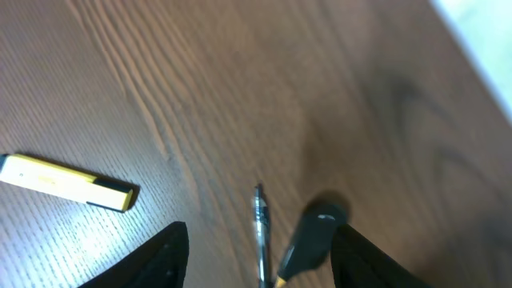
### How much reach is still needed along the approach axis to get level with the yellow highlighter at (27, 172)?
~4.8 in

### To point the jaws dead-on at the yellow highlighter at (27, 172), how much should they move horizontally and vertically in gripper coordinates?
left: 8.0 in; down: 2.0 in

